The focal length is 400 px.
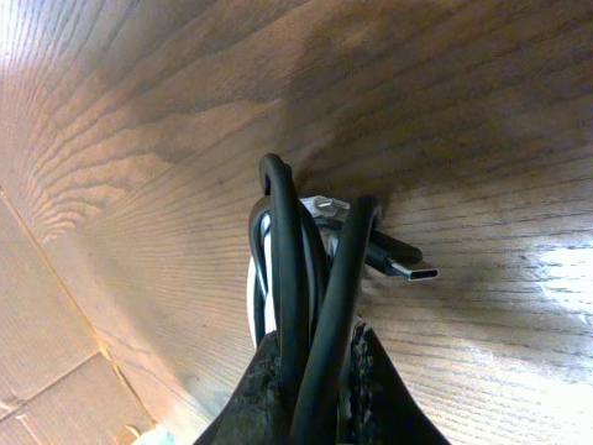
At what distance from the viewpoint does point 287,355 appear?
0.255 ft

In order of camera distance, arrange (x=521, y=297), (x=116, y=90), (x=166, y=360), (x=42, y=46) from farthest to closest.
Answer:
(x=166, y=360) → (x=42, y=46) → (x=116, y=90) → (x=521, y=297)

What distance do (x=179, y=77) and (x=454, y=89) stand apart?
11.5 cm

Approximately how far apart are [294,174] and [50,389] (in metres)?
0.876

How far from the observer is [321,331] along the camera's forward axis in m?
0.074

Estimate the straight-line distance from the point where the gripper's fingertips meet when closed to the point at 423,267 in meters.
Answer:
0.045

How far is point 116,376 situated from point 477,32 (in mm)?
962

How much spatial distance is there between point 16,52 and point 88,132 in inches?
3.73

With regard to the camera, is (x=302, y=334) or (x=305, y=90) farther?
(x=305, y=90)

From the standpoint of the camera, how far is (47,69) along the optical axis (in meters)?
0.268

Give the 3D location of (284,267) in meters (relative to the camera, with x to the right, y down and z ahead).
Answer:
(-0.003, 0.010, 0.091)

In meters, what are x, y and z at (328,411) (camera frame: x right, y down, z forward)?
(0.005, 0.031, 0.065)

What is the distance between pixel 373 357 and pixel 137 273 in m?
0.328

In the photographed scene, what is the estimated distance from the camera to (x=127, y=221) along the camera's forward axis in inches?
12.08

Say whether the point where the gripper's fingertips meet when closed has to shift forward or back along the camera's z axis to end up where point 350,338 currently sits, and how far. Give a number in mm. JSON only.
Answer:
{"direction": "back", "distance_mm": 19}

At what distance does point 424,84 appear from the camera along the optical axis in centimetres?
9.2

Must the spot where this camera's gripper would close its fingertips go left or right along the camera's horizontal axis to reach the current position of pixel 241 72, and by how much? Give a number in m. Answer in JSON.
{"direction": "left", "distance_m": 0.021}

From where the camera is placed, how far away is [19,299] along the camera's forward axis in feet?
2.538

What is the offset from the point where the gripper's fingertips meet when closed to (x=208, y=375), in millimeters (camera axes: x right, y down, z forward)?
(-82, 103, 269)

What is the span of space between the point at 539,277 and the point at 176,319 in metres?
0.308

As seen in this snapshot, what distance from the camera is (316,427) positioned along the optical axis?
0.063 m

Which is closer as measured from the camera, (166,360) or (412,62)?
(412,62)

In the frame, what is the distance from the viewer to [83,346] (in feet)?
2.716

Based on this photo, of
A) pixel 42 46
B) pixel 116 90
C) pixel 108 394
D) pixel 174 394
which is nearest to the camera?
pixel 116 90

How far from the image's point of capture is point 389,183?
0.113 metres

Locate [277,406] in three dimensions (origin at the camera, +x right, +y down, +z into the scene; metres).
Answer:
(-0.003, 0.028, 0.062)

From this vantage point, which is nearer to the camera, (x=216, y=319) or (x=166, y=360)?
(x=216, y=319)
